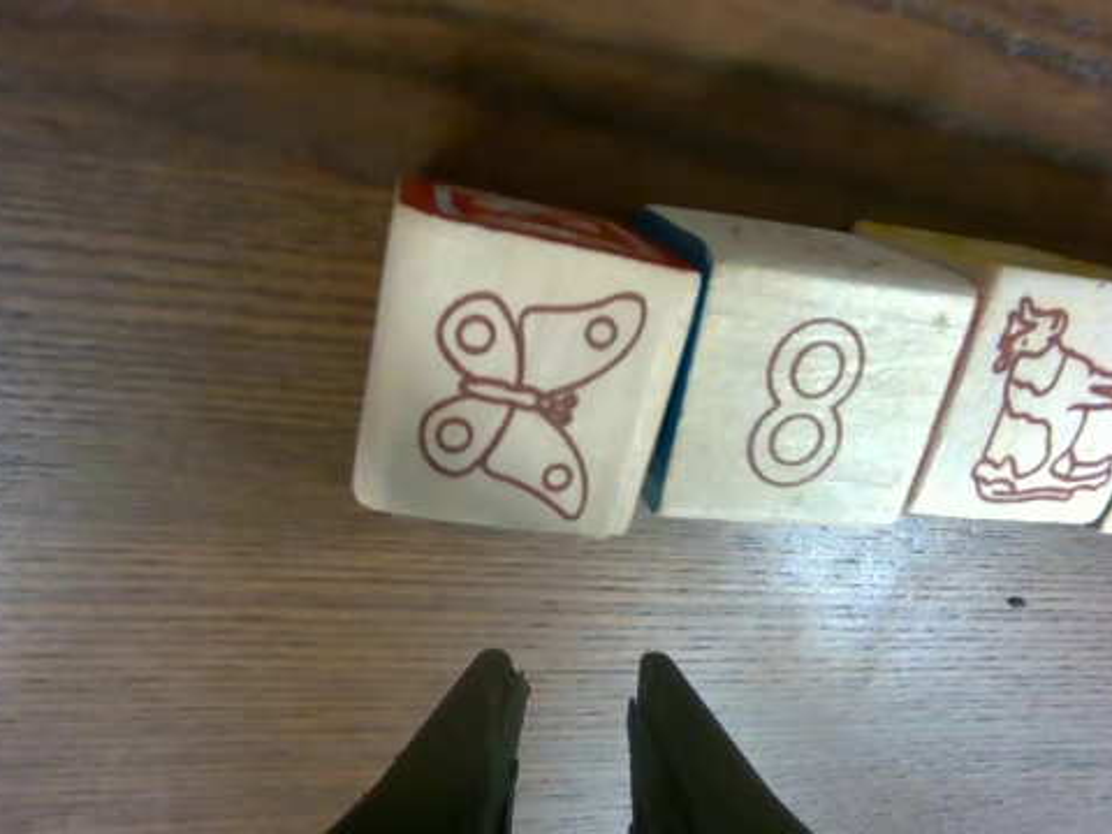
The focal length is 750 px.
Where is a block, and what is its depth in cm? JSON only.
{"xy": [538, 302], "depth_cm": 7.0}
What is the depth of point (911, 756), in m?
0.151
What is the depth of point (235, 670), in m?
0.115
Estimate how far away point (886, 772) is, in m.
0.152
